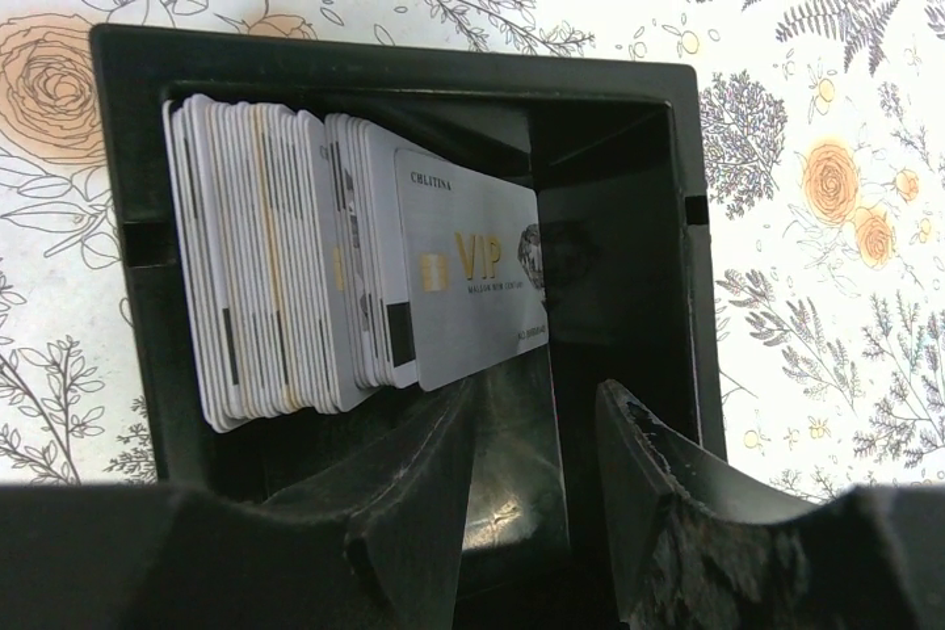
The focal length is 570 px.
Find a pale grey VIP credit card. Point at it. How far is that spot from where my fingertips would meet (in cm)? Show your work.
Where the fingertips would meet: at (535, 391), depth ≈ 14.9 cm
Pale grey VIP credit card: at (469, 213), depth ≈ 14.9 cm
Forward = object depth − fingertip depth = 14.9 − 14.9 = 0.0 cm
Right of the fingertips ≈ -1.7 cm
Down from the fingertips ≈ -4.7 cm
Distance = √(forward² + right² + down²) = √(0.0² + (-1.7)² + (-4.7)²) = 5.0 cm
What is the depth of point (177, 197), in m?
0.089
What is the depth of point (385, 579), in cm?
6.4
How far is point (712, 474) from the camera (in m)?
0.084
